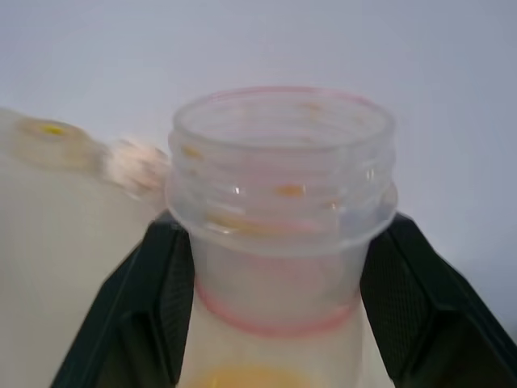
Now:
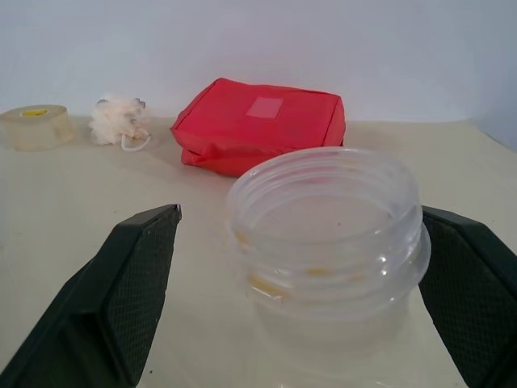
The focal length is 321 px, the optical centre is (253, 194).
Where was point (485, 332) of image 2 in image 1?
on the gripper
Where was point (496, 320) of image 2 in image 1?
on the gripper
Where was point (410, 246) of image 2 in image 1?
moved
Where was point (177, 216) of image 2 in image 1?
on the gripper
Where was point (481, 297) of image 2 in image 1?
on the gripper
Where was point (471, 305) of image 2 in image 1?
on the gripper
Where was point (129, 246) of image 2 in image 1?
on the gripper
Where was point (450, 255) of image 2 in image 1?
on the gripper
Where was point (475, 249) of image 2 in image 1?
on the gripper
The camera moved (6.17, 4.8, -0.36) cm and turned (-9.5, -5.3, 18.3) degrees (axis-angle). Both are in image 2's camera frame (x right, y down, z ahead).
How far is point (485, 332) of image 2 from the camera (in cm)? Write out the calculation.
Match in image 1: it moves with the camera, so can't triangulate
Depth by eye ~ 6.2 cm
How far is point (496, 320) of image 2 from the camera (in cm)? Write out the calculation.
Match in image 1: it moves with the camera, so can't triangulate
Depth by eye ~ 6.1 cm
